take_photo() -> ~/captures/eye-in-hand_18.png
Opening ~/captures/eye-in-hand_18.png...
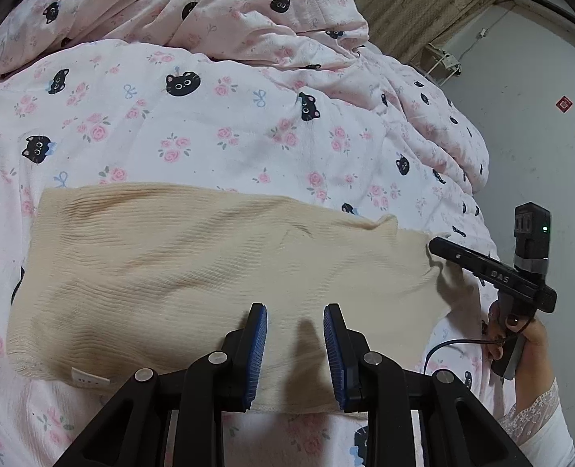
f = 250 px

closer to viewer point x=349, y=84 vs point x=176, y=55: point x=176, y=55
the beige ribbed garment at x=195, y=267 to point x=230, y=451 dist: 99 millimetres
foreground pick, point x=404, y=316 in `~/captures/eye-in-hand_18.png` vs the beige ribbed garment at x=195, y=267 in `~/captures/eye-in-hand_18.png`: the beige ribbed garment at x=195, y=267 in `~/captures/eye-in-hand_18.png`
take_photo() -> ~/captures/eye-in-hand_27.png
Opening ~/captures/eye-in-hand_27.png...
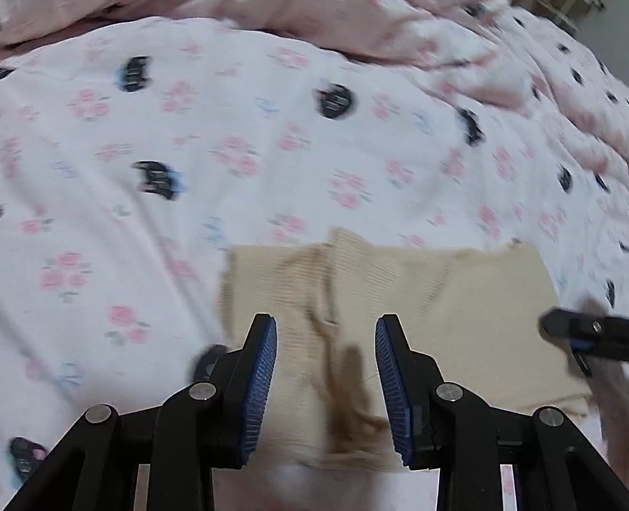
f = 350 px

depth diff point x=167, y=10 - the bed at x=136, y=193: 89 millimetres
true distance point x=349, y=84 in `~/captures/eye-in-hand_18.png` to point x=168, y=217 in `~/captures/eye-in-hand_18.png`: 289 millimetres
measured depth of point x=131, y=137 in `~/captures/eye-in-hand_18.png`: 147 millimetres
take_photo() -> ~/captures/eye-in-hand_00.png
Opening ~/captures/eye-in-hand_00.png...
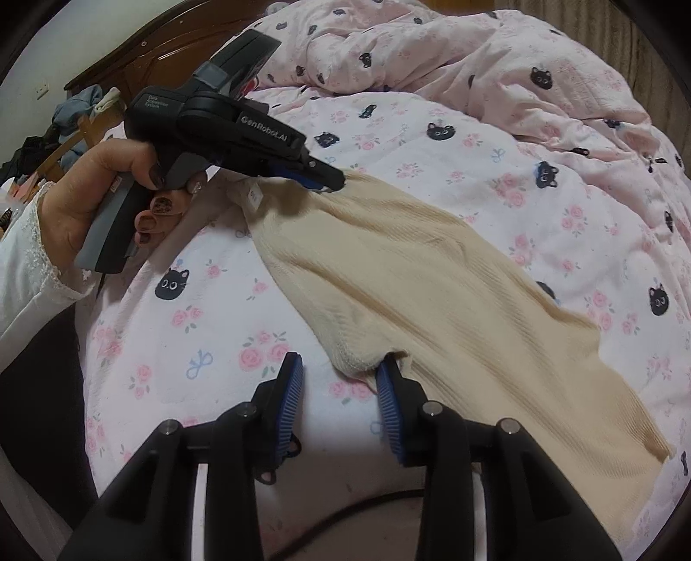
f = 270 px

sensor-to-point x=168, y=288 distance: 157 millimetres
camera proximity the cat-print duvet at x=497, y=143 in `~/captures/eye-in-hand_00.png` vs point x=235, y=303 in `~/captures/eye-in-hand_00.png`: point x=235, y=303 in `~/captures/eye-in-hand_00.png`
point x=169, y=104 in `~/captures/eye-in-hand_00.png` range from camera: 102 millimetres
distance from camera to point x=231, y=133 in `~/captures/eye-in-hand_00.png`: 126 millimetres
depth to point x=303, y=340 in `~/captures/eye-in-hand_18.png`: 134 millimetres
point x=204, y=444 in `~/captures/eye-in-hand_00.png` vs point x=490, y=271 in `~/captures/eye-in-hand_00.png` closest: point x=204, y=444 in `~/captures/eye-in-hand_00.png`
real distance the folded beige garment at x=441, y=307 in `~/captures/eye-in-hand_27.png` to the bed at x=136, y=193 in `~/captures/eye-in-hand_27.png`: 183 millimetres
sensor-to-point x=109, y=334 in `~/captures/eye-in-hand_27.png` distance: 136 millimetres
